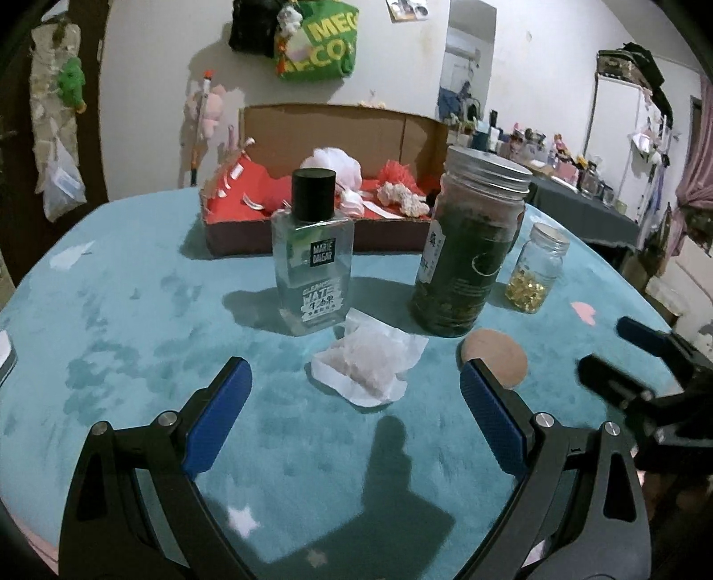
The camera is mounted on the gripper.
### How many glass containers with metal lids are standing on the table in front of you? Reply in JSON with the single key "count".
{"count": 2}

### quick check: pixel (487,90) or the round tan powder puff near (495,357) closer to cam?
round tan powder puff near (495,357)

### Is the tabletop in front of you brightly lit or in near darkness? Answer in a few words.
Brightly lit

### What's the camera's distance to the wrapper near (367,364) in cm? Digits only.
15.3

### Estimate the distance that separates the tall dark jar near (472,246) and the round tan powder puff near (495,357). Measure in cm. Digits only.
7.9

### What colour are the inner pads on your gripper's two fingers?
The inner pads are blue.

